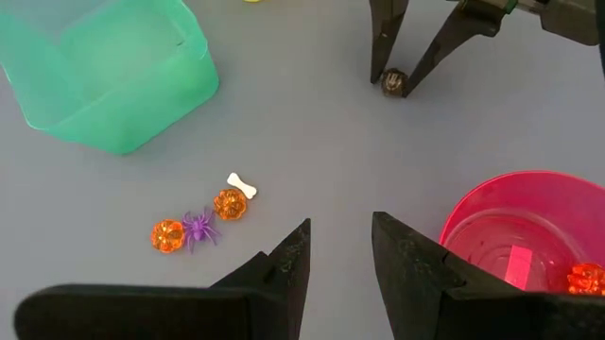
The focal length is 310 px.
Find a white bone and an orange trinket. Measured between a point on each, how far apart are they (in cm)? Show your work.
White bone: pixel (249, 190), depth ≈ 23.1 cm
Orange trinket: pixel (166, 237), depth ≈ 21.9 cm
Offset in the image plane ≈ 6.6 cm
Depth offset = 23.1 − 21.9 = 1.2 cm
Distance = √(offset in the image plane² + depth offset²) = √(6.6² + 1.2²) = 6.7 cm
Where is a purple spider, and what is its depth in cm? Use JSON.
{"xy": [198, 223], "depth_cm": 22.4}
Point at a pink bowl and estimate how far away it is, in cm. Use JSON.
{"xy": [524, 229], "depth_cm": 20.1}
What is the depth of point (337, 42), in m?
0.267
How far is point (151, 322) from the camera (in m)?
0.036
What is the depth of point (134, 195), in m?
0.240
